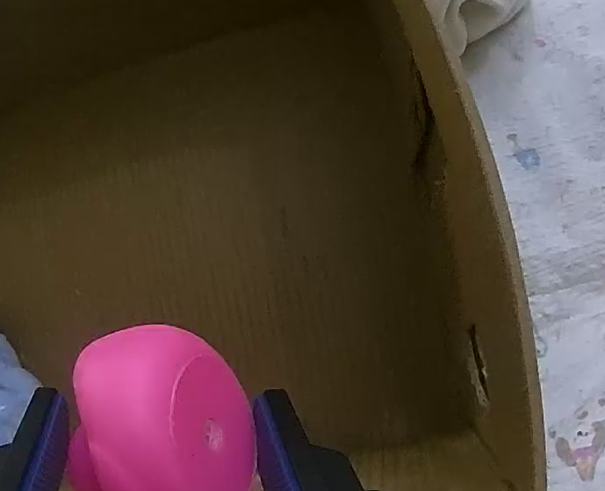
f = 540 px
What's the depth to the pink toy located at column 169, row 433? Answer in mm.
Roughly 90 mm from the viewpoint.
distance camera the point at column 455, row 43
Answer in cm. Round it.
That's 24 cm.
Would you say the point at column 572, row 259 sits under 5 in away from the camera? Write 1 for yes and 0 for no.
0
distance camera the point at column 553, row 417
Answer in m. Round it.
I'd say 0.17 m.
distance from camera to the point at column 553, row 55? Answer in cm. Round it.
The point at column 553, row 55 sits about 24 cm away.
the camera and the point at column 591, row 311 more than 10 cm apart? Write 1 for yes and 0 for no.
1
